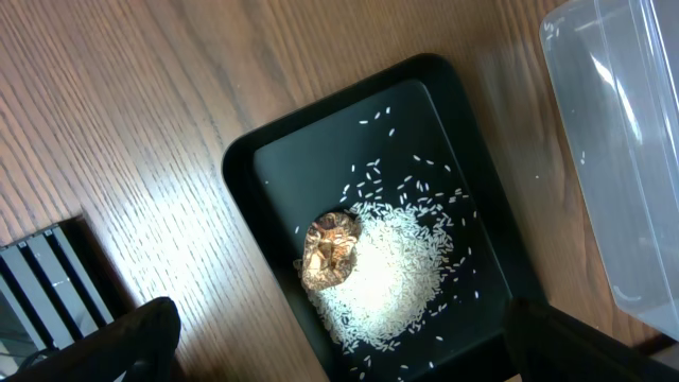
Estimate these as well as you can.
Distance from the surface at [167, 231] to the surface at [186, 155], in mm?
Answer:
65 millimetres
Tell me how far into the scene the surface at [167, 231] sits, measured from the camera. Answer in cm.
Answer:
28.3 centimetres
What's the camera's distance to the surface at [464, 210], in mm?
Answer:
305 millimetres
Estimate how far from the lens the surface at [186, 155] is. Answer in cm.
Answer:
27.8 centimetres
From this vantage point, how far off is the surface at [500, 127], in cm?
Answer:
30.4 centimetres
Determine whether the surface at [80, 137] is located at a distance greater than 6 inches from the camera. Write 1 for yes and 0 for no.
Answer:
1
